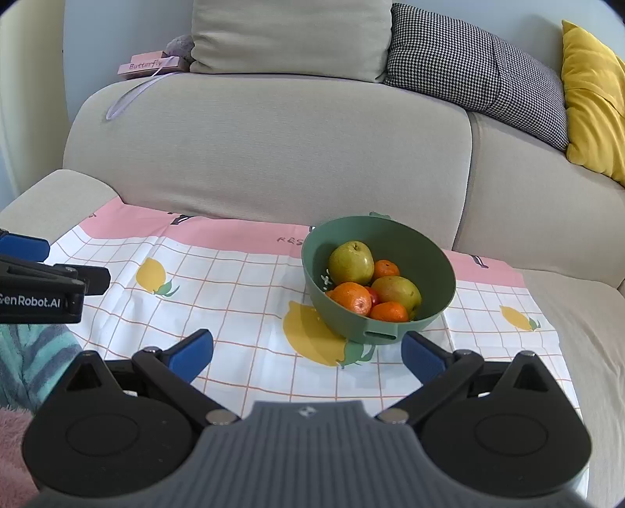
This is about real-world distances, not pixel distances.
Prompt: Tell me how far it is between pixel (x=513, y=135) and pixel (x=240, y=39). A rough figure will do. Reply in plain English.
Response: The segment joining pixel (x=513, y=135) and pixel (x=240, y=39) has a length of 60 cm.

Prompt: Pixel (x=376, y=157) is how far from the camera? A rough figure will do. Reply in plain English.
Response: Pixel (x=376, y=157) sits 50 cm from the camera.

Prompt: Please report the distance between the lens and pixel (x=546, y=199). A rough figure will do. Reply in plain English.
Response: Pixel (x=546, y=199) sits 49 cm from the camera.

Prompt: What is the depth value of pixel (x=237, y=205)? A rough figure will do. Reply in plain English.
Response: From where the picture was taken, pixel (x=237, y=205) is about 55 cm away.

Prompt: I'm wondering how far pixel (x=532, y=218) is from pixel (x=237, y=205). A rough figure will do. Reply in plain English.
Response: The actual distance between pixel (x=237, y=205) and pixel (x=532, y=218) is close to 63 cm.

